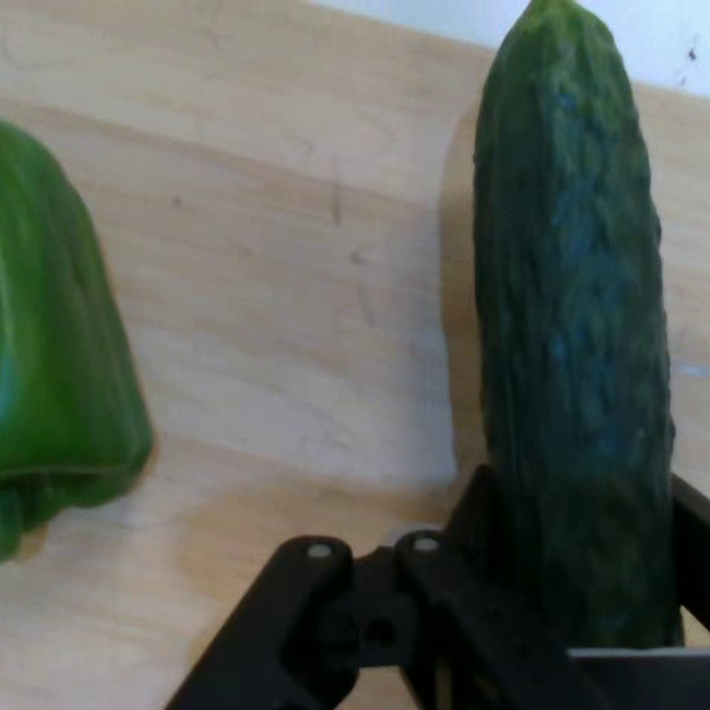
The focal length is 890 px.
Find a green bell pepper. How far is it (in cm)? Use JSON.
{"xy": [19, 342], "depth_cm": 16.5}
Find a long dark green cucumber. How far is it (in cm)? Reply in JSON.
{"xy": [576, 342], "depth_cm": 15.2}
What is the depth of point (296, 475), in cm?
22.3
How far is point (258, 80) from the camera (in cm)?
24.1
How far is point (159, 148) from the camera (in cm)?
23.8
